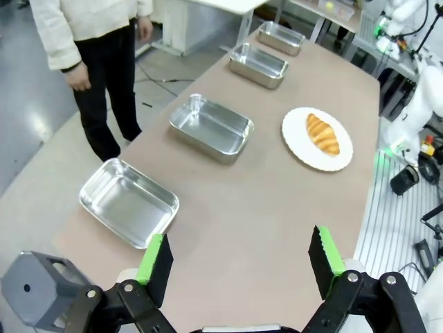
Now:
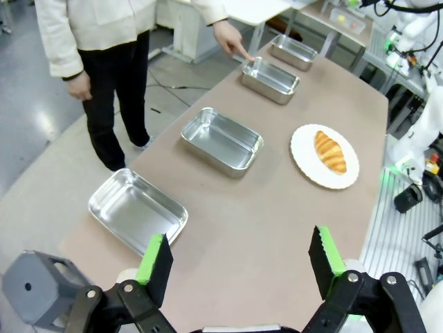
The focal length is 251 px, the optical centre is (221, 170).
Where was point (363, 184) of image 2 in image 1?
[357, 165]
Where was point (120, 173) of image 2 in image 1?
[110, 164]
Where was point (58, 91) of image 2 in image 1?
[50, 91]
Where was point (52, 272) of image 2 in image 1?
[51, 272]
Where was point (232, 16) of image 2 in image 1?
[219, 6]
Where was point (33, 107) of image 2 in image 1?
[26, 109]
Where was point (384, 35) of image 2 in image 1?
[373, 21]
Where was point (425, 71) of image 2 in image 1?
[416, 55]
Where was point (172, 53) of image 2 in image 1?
[162, 47]
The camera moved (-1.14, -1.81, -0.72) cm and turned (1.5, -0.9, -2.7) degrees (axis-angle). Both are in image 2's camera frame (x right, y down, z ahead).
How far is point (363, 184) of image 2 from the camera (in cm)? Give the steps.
Same point in image 1: (357, 165)
Lens distortion: too large to triangulate
Depth by eye ≈ 66.5 cm
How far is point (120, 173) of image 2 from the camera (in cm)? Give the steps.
Same point in image 1: (110, 164)
Lens distortion: too large to triangulate
Depth by eye ≈ 50.5 cm
